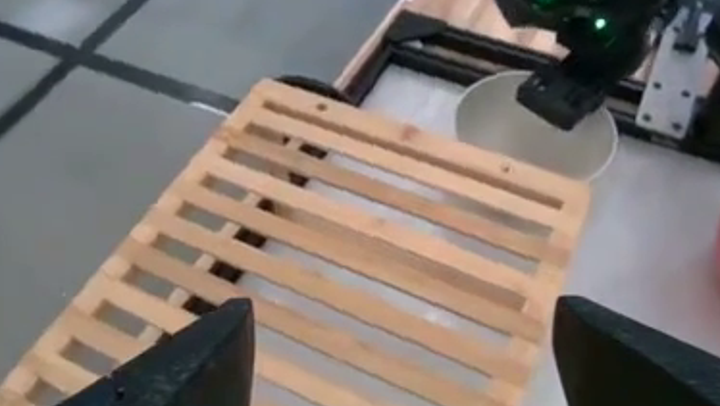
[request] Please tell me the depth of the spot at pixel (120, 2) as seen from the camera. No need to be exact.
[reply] The camera is 2.2m from the spot at pixel (120, 2).
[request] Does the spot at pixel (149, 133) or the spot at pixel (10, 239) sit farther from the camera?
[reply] The spot at pixel (149, 133) lies farther out.
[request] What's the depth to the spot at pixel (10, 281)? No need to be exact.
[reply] That's 1.5m.
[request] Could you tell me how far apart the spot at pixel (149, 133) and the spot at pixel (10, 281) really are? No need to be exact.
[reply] My estimate is 0.6m.
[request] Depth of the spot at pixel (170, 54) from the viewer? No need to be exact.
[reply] Its depth is about 2.0m.
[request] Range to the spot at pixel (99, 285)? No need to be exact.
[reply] It's 0.4m away.
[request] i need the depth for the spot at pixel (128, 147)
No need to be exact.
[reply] Somewhere near 1.8m.
